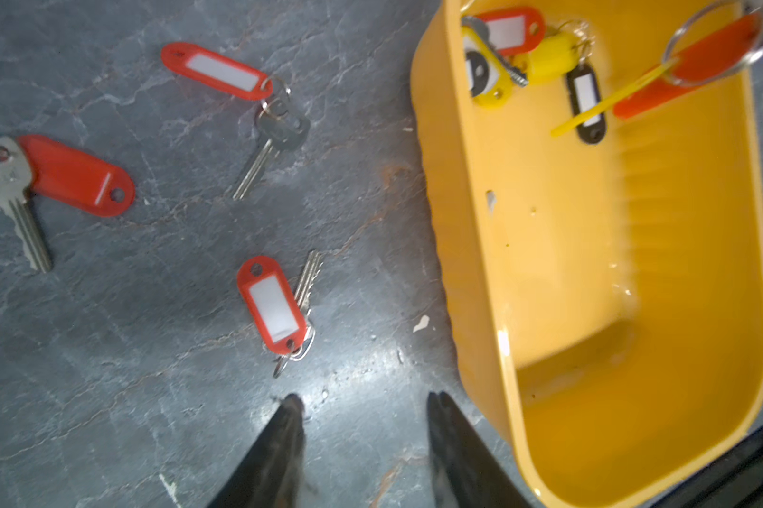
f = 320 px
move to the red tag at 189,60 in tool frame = left: 8 cm; up: 9 cm; forward: 10 cm
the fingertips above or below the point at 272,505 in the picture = above
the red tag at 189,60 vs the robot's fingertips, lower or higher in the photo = higher
